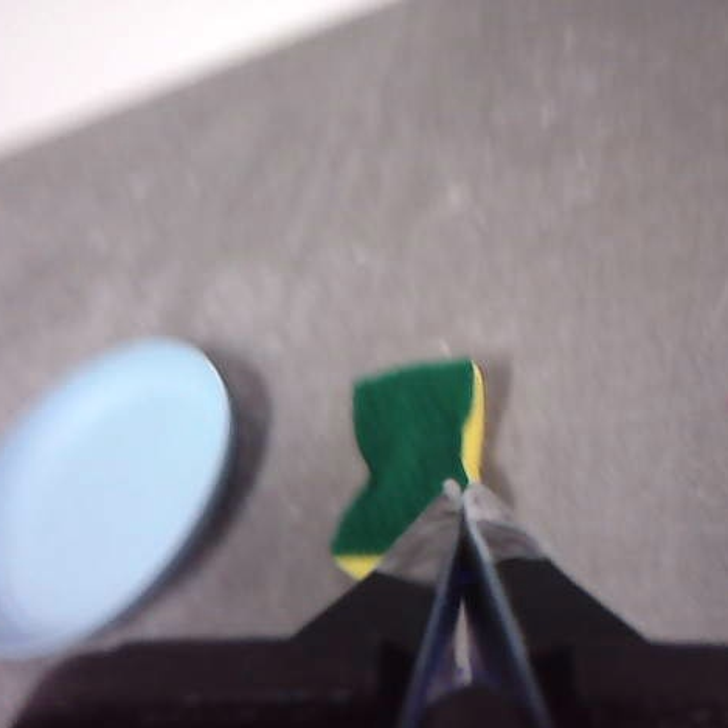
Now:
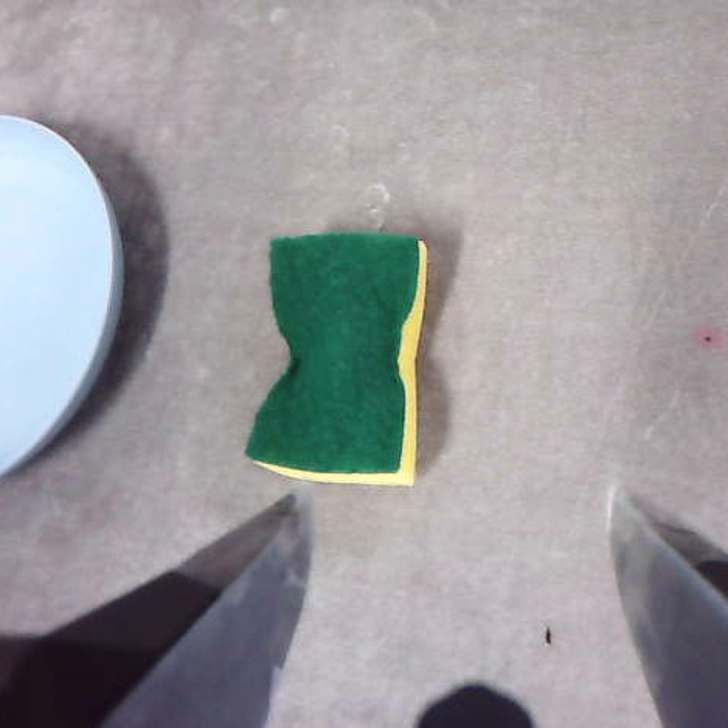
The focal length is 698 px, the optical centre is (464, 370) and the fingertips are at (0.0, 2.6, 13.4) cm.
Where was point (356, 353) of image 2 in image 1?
[424, 454]
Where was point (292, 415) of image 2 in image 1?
[371, 514]
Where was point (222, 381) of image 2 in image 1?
[313, 517]
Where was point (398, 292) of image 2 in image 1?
[457, 399]
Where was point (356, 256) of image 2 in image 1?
[421, 378]
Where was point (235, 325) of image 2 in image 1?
[325, 470]
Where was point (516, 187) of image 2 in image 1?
[552, 325]
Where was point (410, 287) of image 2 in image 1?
[467, 394]
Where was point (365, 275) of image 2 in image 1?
[429, 390]
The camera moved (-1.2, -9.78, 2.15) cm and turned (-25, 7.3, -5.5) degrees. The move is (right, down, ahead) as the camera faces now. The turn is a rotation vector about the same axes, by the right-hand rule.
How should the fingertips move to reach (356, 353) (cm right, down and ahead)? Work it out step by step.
Same point in image 1: (424, 454)
Lens distortion: small
With the camera's turn undone = (424, 454) rotated by (25, -7.3, 5.5) degrees = (335, 131)
Disparity in y = 131 − 353 = -222 px
Pixels from centre = 131 − 370 = -239 px
Depth = (focal length × move down − pixels from centre × move ahead) / disparity = (698 × (-9.78) − (-239) × 2.15) / (-222) = (-6826.44 − (-513.85)) / (-222) = -6312.59 / (-222) = 28.4 cm
Right of the camera = (x − centre x) × depth / focal length = (356 − 464) × 28.4 / 698 = -4.4 cm
Down from the camera = (y − centre y) × depth / focal length = (353 − 370) × 28.4 / 698 = -0.7 cm
From the fingertips = (right, down, depth) − fingertips = (-4.4, -0.7, 28.4) − (0.0, 2.6, 13.4) = (-4.4, -3.3, 15.0) cm
Between the fingers? no
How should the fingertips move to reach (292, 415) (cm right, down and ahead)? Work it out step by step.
Same point in image 1: (371, 514)
Lens distortion: small
With the camera's turn undone = (371, 514) rotated by (25, -7.3, 5.5) degrees = (277, 190)
Disparity in y = 190 − 415 = -225 px
Pixels from centre = 190 − 370 = -180 px
Depth = (focal length × move down − pixels from centre × move ahead) / disparity = (698 × (-9.78) − (-180) × 2.15) / (-225) = (-6826.44 − (-387)) / (-225) = -6439.44 / (-225) = 28.6 cm
Right of the camera = (x − centre x) × depth / focal length = (292 − 464) × 28.6 / 698 = -7.0 cm
Down from the camera = (y − centre y) × depth / focal length = (415 − 370) × 28.6 / 698 = 1.8 cm
From the fingertips = (right, down, depth) − fingertips = (-7.0, 1.8, 28.6) − (0.0, 2.6, 13.4) = (-7.0, -0.8, 15.2) cm
Between the fingers? no
